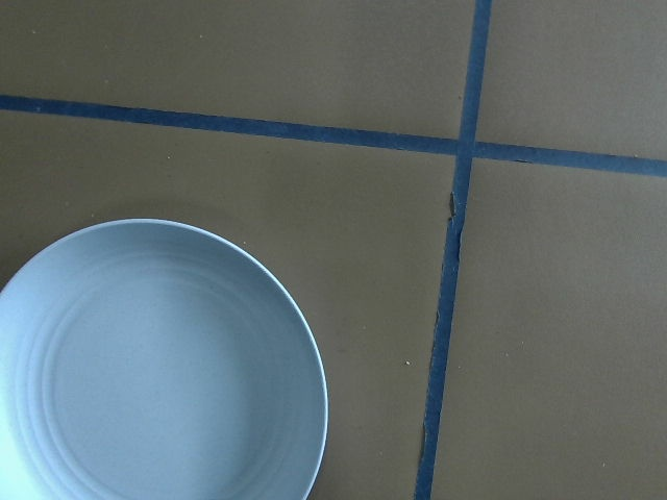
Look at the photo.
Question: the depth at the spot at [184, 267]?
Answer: The spot at [184, 267] is at a depth of 30.9 centimeters.

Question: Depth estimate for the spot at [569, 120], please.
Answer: The picture puts the spot at [569, 120] at a depth of 30.4 centimeters.

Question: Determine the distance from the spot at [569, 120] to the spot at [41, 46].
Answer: The straight-line distance between the spot at [569, 120] and the spot at [41, 46] is 35.4 centimeters.

